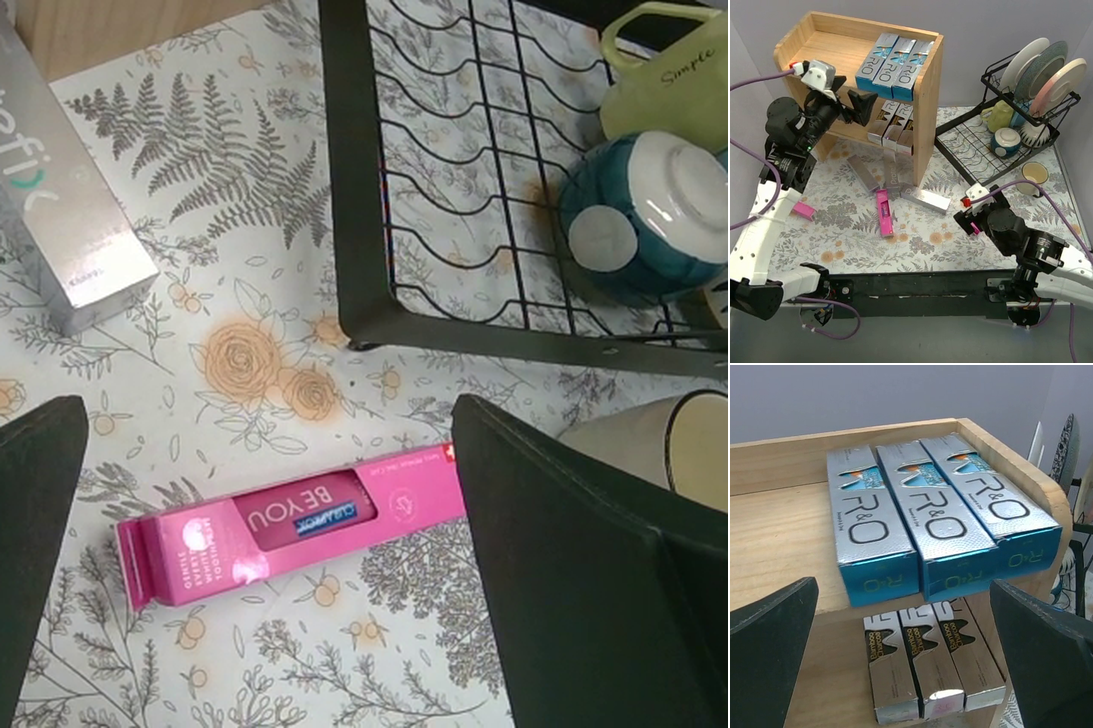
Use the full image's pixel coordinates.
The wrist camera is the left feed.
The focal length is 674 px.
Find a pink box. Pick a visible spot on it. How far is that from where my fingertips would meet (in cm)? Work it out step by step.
Where the fingertips would meet: pixel (266, 411), depth ≈ 14.9 cm
Pink box: pixel (289, 528), depth ≈ 29.8 cm
Ahead = object depth - fingertip depth = 29.8 - 14.9 = 14.9 cm
Right of the fingertips ≈ 0.9 cm
Down from the fingertips ≈ 7.1 cm
Total distance = sqrt(ahead^2 + right^2 + down^2) = sqrt(14.9^2 + 0.9^2 + 7.1^2) = 16.5 cm
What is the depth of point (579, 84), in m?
0.499
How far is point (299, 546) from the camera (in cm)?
29.2
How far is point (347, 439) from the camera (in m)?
0.354
